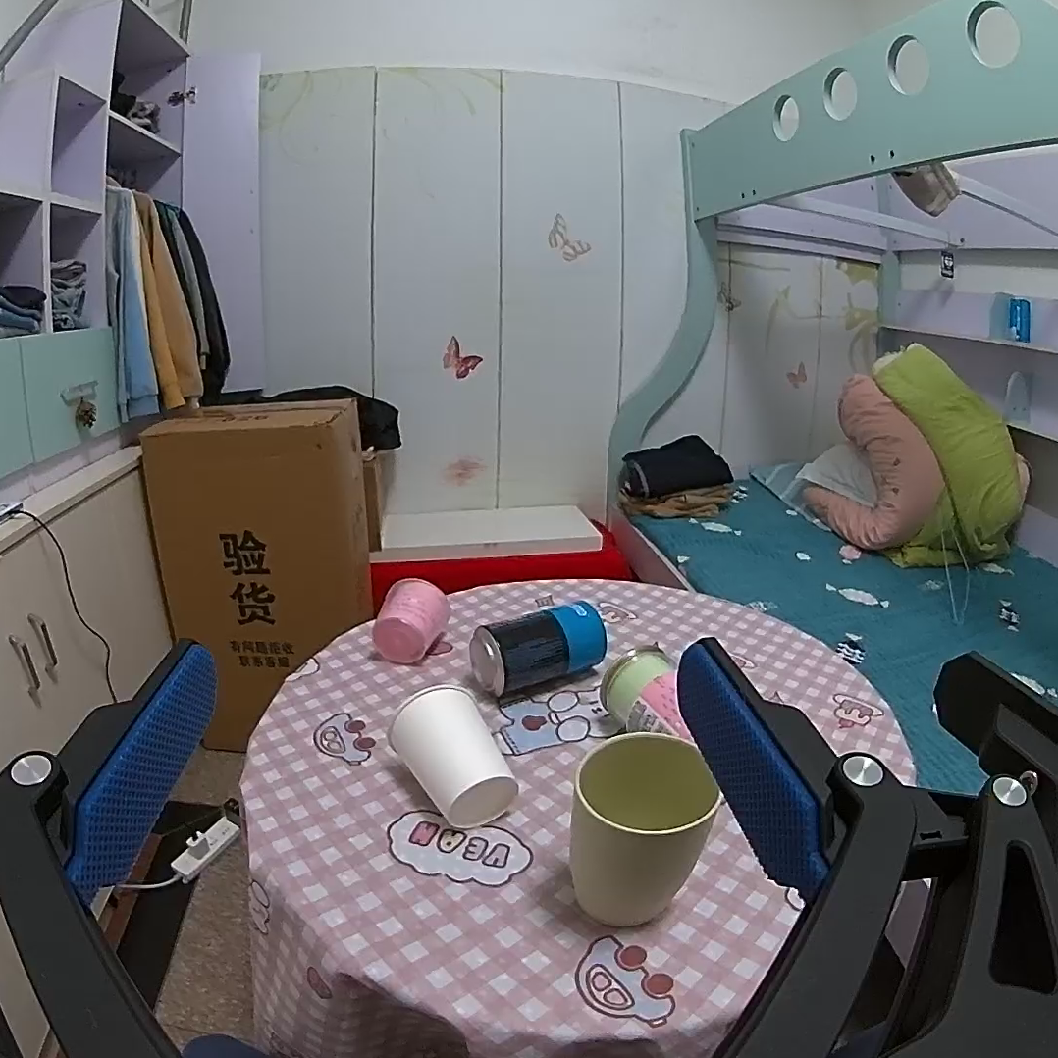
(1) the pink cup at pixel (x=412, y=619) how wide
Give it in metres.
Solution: 0.068 metres
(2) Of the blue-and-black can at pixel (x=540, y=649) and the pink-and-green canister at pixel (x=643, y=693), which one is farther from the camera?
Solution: The blue-and-black can
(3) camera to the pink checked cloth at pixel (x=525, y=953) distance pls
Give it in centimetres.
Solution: 25.8 centimetres
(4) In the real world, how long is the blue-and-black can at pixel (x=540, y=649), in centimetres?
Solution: 12.6 centimetres
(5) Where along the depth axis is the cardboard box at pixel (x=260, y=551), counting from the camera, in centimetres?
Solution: 122.8 centimetres
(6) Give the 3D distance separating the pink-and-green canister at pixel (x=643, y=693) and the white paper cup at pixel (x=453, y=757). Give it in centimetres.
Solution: 15.2 centimetres
